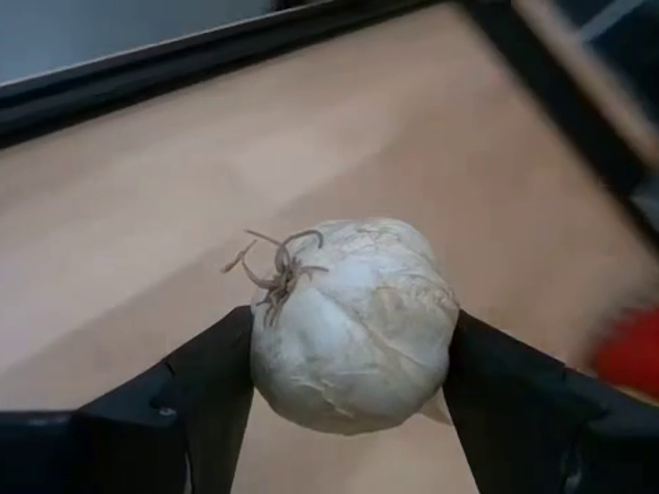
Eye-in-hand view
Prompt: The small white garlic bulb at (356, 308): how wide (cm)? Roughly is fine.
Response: 4 cm

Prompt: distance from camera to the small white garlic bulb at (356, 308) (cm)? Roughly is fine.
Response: 8 cm

